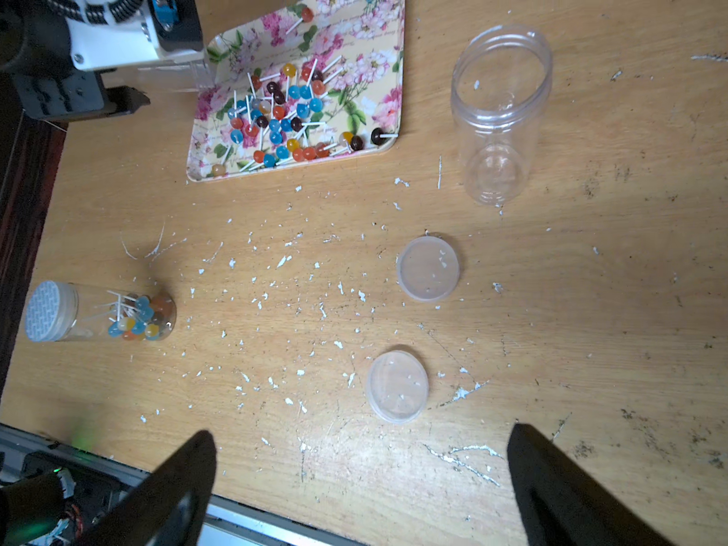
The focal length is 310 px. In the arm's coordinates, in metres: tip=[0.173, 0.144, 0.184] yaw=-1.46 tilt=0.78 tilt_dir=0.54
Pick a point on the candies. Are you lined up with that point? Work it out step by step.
Candies: at (278, 118)
Where the gripper would land if it went straight down: (440, 385)
Gap right in the picture ~ -0.178 m
Gap up in the picture ~ 0.284 m
Picture right, in the arm's axes = (cos(yaw), sin(yaw)) = (cos(-1.46), sin(-1.46)) = (0.111, -0.994)
Picture up, in the arm's axes = (-sin(yaw), cos(yaw)) = (0.994, 0.111)
Move = gap right * picture right + gap up * picture up = -0.178 * (0.111, -0.994) + 0.284 * (0.994, 0.111) = (0.263, 0.208) m
Target = tip + move = (0.173, 0.144) + (0.263, 0.208) = (0.436, 0.352) m
Distance to move = sqrt(0.263**2 + 0.208**2) = 0.335 m
Lined up (within 0.02 m)? 0.335 >= 0.02, so no
